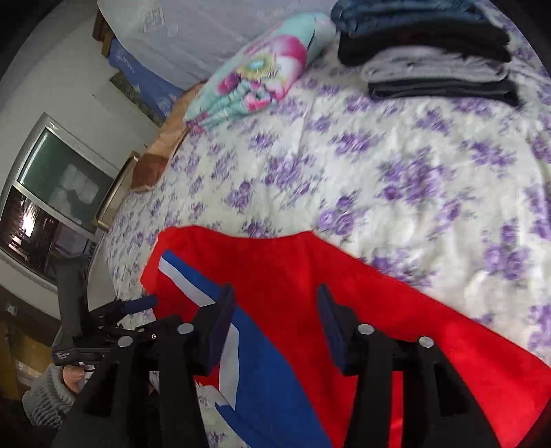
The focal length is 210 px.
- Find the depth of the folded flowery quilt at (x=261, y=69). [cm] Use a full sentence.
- Measured from the camera, the folded flowery quilt at (x=261, y=69) is 31.9 centimeters away.
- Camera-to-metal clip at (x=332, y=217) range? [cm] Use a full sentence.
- There isn't a metal clip in this view.
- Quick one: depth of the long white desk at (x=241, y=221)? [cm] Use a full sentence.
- I don't see a long white desk.
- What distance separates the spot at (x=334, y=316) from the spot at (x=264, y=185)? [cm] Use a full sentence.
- The segment joining the spot at (x=334, y=316) and the spot at (x=264, y=185) has a length of 22.1 centimeters.
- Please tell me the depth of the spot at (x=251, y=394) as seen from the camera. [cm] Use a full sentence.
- The range from the camera to the spot at (x=251, y=394) is 14.7 centimeters.
